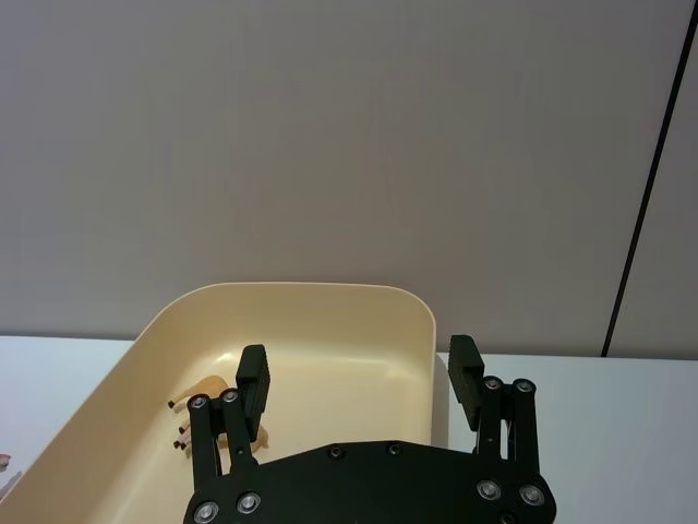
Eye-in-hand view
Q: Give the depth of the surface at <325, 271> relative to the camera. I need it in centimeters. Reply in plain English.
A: Approximately 38.6 cm.
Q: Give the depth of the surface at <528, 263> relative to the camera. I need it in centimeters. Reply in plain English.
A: Approximately 34.4 cm.
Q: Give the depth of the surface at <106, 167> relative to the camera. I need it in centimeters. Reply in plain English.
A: Approximately 36.1 cm.
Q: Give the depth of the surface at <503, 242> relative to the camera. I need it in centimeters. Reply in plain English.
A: Approximately 33.6 cm.
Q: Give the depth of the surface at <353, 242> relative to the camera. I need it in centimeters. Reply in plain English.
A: Approximately 36.2 cm.
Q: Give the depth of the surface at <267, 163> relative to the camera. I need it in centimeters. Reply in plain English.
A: Approximately 33.1 cm.
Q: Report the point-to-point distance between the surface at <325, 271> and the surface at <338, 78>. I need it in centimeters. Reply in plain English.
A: I'd say 16.7 cm.
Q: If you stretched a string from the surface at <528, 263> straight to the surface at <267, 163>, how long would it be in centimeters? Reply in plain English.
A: Just about 22.1 cm.
